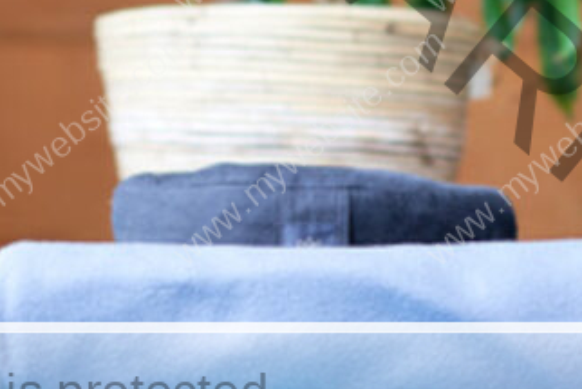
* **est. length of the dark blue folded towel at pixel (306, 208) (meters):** 0.4
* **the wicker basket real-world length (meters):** 0.4
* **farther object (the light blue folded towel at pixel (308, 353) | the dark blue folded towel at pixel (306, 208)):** dark blue folded towel
